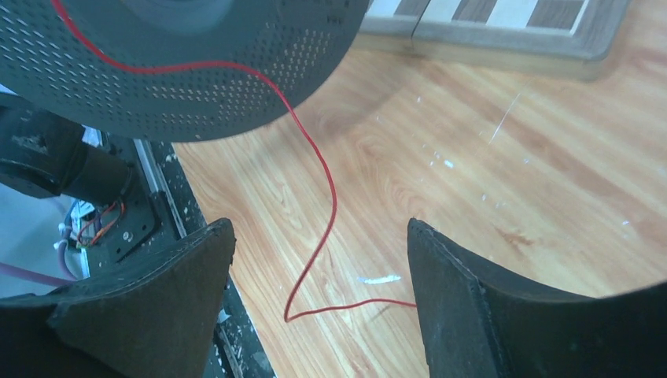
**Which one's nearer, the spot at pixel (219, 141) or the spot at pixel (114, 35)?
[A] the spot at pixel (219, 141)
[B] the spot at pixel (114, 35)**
[B]

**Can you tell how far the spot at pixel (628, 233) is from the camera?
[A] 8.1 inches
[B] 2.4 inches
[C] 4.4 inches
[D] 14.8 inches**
[A]

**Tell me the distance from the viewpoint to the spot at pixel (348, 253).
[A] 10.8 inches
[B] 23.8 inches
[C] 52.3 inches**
[A]

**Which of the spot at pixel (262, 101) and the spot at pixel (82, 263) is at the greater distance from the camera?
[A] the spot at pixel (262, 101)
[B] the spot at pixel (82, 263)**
[B]

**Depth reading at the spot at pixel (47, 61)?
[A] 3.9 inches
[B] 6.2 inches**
[B]

